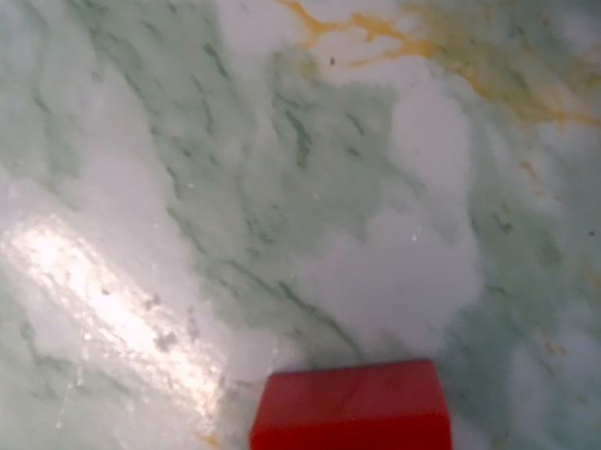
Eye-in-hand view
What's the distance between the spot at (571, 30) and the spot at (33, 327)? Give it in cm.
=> 11.0cm
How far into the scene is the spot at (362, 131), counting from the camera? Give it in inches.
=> 3.8in
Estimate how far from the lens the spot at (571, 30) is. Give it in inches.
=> 3.6in
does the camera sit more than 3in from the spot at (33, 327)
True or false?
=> true
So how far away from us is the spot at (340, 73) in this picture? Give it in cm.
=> 9.6cm
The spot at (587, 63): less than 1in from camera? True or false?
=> false
